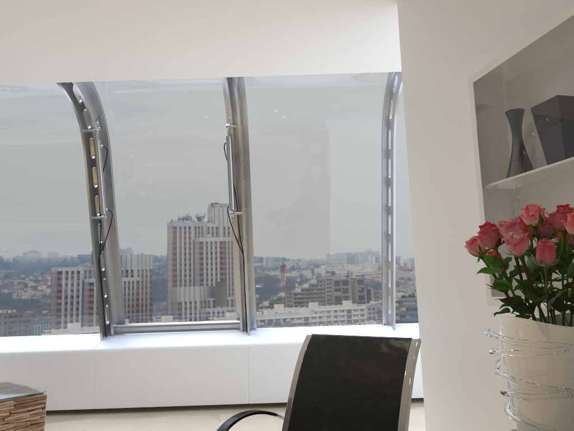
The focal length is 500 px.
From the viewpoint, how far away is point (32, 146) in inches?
205

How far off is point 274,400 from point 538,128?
158 inches

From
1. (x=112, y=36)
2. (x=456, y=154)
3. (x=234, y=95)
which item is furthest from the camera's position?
(x=234, y=95)

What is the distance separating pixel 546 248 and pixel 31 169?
5.31 m

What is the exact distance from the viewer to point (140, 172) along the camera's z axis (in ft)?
17.3

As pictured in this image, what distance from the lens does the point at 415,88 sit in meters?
2.84

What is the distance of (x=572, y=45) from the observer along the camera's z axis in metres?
1.52

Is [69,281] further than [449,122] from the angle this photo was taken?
Yes

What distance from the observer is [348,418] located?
2.23 meters

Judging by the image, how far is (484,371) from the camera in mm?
2216

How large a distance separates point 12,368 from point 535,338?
5.24 metres

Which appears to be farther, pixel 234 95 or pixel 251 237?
pixel 251 237

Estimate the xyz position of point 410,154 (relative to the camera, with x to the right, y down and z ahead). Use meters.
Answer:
(0.72, -0.36, 2.90)

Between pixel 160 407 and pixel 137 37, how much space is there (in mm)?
3646

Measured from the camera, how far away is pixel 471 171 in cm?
231

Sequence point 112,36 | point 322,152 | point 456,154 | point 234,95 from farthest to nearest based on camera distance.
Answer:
1. point 322,152
2. point 234,95
3. point 112,36
4. point 456,154

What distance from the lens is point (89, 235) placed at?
5374 mm

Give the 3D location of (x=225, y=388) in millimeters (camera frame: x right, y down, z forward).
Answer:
(-617, 1723, 4954)

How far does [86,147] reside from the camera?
4.94 meters

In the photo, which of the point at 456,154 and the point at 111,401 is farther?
the point at 111,401

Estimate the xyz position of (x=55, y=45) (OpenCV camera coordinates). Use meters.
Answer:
(-1.60, -1.17, 3.43)

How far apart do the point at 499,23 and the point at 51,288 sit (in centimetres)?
509

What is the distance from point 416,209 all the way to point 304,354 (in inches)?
40.6
